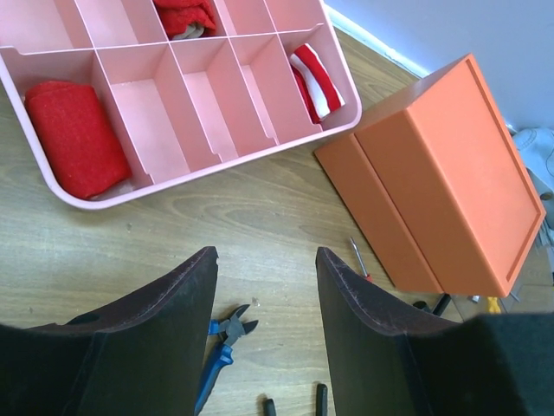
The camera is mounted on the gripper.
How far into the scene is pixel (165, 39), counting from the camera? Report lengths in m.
The range from the camera to pixel (165, 39) is 0.285 m.
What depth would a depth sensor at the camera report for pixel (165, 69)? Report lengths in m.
The camera sees pixel (165, 69) at a depth of 0.308 m.
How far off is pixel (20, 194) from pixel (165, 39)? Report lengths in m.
Measured point to point, pixel (165, 39) and pixel (20, 194) are 0.175 m apart.
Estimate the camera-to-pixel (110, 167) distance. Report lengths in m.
Pixel (110, 167) sits 0.263 m from the camera.
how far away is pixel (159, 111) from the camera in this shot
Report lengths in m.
From the lens, pixel (159, 111) is about 0.339 m away.
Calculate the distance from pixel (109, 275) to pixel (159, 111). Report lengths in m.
Going straight from pixel (109, 275) to pixel (159, 111) covers 0.165 m.
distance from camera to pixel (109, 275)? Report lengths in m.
Along the camera's viewing axis, pixel (109, 275) is 0.299 m out.
